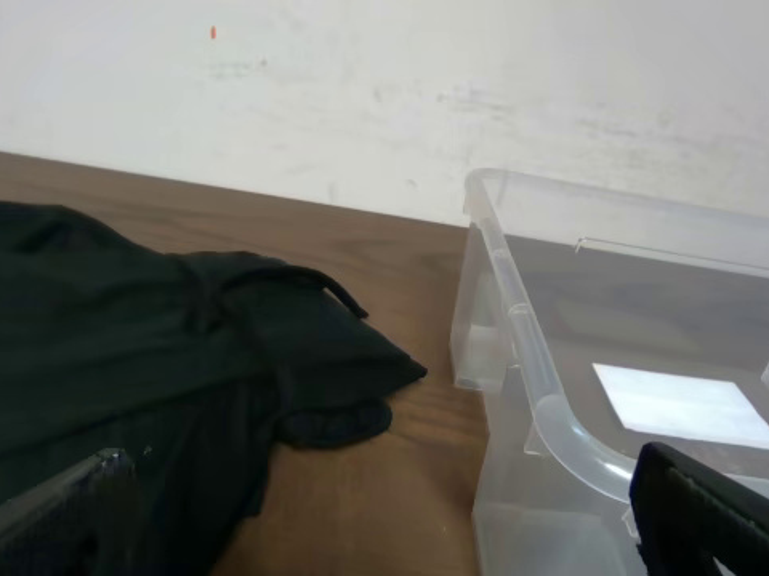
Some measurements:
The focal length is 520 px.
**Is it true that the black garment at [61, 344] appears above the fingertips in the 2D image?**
Yes

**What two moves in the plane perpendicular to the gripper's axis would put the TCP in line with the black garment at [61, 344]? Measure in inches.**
Left 6.3 in, down 2.8 in

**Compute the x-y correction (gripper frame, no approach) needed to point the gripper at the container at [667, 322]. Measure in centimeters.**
Right 24.4 cm, down 14.1 cm

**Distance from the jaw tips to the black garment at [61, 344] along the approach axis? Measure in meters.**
0.156 m

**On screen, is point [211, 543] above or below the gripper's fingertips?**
Below

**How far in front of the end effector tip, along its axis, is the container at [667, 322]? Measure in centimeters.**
30.2 cm

